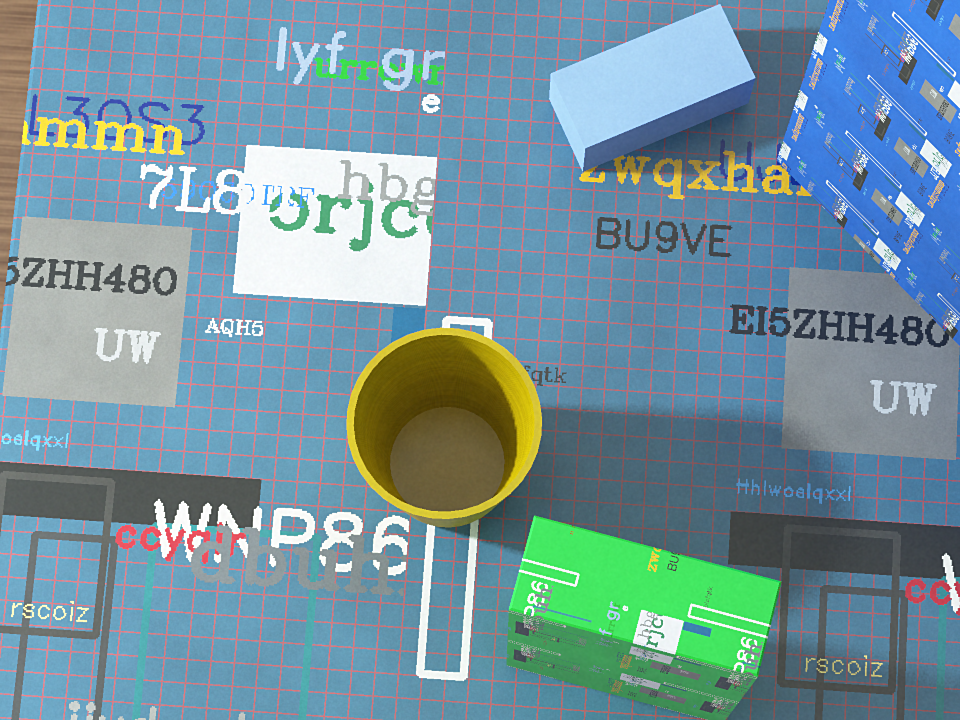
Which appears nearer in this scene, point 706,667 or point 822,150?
point 706,667

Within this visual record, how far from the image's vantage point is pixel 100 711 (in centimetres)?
119.6

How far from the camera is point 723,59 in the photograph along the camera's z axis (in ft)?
4.028

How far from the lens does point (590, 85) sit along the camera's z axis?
1.225m

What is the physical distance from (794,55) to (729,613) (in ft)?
1.073

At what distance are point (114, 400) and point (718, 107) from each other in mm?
298

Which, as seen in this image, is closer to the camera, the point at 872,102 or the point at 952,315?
the point at 872,102

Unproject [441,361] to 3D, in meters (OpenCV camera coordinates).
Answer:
(-0.016, 0.001, 1.173)

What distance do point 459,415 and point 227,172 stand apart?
153 mm

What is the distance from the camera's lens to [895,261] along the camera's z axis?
1.219 meters

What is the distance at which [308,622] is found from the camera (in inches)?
47.43

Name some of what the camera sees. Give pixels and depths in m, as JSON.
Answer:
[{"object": "cup", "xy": [444, 425], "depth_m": 1.221}, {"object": "block", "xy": [651, 87], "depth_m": 1.225}]

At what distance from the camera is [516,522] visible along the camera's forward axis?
3.985ft

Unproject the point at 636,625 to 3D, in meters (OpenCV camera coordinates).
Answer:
(0.058, 0.099, 1.038)

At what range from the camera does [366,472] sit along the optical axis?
3.713 feet

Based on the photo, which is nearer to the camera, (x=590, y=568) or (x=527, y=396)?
(x=590, y=568)

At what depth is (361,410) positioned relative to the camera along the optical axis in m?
1.150

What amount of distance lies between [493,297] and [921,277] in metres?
0.188
